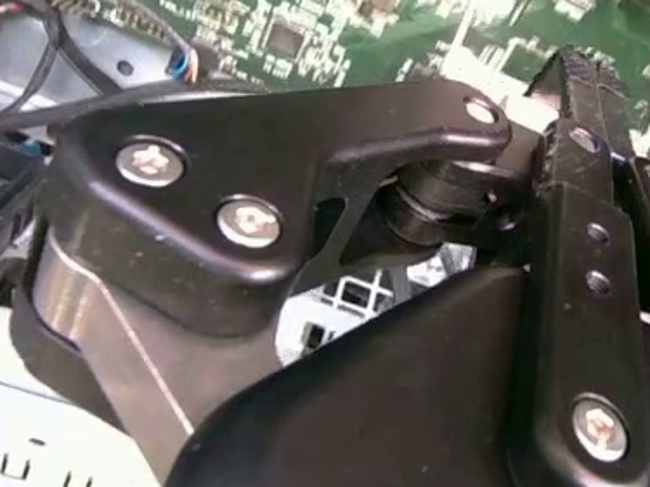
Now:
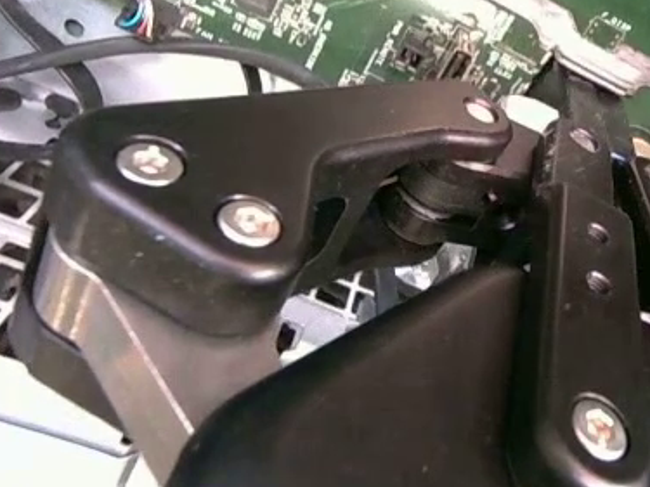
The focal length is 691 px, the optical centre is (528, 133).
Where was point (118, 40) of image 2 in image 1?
[167, 83]
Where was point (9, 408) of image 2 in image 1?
hidden
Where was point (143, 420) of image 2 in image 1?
on the gripper
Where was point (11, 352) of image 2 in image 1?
hidden
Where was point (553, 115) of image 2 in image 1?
moved
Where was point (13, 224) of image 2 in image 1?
hidden
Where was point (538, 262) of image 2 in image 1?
on the gripper
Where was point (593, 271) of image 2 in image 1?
on the gripper
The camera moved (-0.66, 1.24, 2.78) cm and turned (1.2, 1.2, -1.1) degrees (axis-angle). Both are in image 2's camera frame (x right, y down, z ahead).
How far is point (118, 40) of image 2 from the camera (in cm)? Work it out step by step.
Match in image 1: (167, 83)
Lens distortion: small
With the camera's turn undone = (167, 83) rotated by (-1.2, -1.2, 1.1) degrees = (150, 90)
Disparity in y = 90 - 40 = 50 px
Pixels from centre = 90 - 133 = -43 px
Depth = (focal length * move down - pixels from centre * move ahead) / disparity = (691 * 1.24 - (-43) * 2.78) / 50 = (856.84 - (-119.54)) / 50 = 976.38 / 50 = 19.5 cm
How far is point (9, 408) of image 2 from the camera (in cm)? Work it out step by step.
Match in image 1: hidden, so can't triangulate
Depth ~ 16.9 cm
